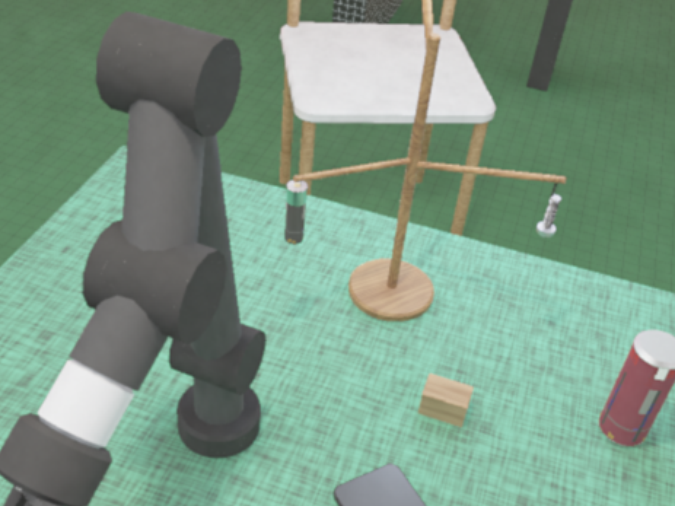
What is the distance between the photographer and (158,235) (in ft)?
1.776

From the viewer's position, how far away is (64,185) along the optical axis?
2.246 meters

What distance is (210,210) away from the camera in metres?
0.634

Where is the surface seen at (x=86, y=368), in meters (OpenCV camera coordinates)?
(-0.158, 0.073, 0.532)

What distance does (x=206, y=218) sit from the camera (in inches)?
25.04

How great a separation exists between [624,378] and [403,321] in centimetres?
27.7

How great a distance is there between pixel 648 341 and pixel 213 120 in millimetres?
520

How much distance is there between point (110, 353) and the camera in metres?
0.531

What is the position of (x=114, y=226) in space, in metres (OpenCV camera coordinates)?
(-0.147, -0.017, 0.556)

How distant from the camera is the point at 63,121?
248.1 centimetres

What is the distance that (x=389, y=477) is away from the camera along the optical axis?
33.29 inches

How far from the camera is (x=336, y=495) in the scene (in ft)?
2.706

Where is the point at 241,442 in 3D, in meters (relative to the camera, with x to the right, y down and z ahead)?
(-0.097, 0.192, 0.848)

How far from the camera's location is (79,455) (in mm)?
514
